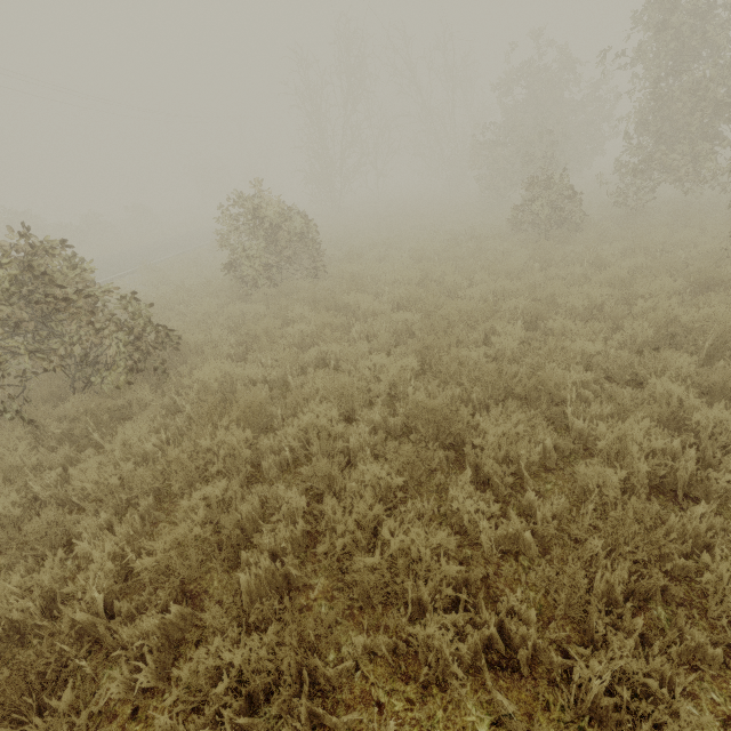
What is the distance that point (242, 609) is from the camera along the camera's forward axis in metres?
2.96

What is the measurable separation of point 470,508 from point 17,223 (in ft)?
111

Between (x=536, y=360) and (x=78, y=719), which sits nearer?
(x=78, y=719)

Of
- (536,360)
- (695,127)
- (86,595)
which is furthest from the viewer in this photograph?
(695,127)

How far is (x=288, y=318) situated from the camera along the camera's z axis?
7605 mm

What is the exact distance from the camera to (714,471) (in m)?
3.41

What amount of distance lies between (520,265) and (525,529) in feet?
26.3

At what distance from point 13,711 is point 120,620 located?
66 cm

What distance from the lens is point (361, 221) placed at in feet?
72.0

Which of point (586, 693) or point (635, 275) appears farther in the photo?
point (635, 275)

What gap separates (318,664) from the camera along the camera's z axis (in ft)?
7.09

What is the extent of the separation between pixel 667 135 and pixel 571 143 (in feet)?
41.8

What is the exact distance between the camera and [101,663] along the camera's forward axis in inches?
108

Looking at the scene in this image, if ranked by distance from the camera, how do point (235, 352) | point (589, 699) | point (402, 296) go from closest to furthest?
1. point (589, 699)
2. point (235, 352)
3. point (402, 296)

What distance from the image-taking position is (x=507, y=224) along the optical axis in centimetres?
1323

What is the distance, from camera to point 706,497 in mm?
3262

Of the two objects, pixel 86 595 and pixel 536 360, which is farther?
pixel 536 360

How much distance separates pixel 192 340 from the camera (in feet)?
22.6

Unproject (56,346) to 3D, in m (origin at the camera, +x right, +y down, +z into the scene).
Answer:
(-4.60, -0.28, 5.45)

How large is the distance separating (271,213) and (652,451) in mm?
9274

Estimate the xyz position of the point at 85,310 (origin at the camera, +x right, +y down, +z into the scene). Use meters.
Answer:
(-4.40, -0.87, 5.74)

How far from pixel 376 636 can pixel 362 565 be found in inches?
23.5
